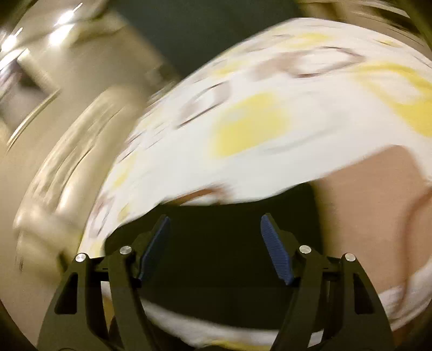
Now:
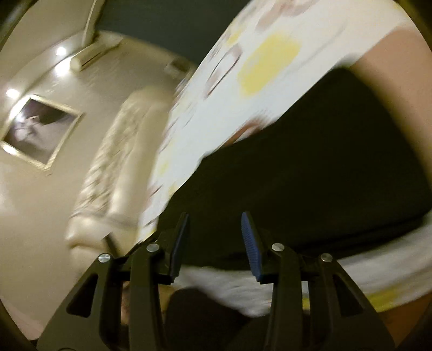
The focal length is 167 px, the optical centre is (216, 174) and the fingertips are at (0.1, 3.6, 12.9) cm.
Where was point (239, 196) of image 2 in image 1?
[192, 256]
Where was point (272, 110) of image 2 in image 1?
[238, 186]
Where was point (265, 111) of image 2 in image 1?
[231, 183]
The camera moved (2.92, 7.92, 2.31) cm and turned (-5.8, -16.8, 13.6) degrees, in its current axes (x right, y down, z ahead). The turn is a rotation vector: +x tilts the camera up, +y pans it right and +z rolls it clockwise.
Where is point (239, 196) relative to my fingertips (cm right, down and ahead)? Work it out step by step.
Match in image 1: (192, 256)
Lens distortion: too large to triangulate
Estimated depth ≈ 24.1 cm
Right of the camera = (x - centre x) × depth / focal length = (239 - 216) × 24.1 / 167 = 3.3 cm
Down from the camera = (y - centre y) × depth / focal length = (196 - 174) × 24.1 / 167 = 3.2 cm
Offset = (right, down, depth) - fingertips = (3.3, 3.2, 24.1) - (0.1, 3.6, 12.9) = (3.2, -0.4, 11.2) cm
Between the fingers? no
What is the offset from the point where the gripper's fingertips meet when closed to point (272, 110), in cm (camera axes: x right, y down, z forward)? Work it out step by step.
Match in image 1: (238, 186)
Lens distortion: too large to triangulate
Estimated depth ≈ 25.1 cm
Right of the camera ≈ 9.3 cm
Down from the camera ≈ -10.5 cm
Offset = (right, down, depth) - fingertips = (9.3, -10.5, 25.1) - (0.1, 3.6, 12.9) = (9.2, -14.1, 12.2) cm
Between the fingers? no
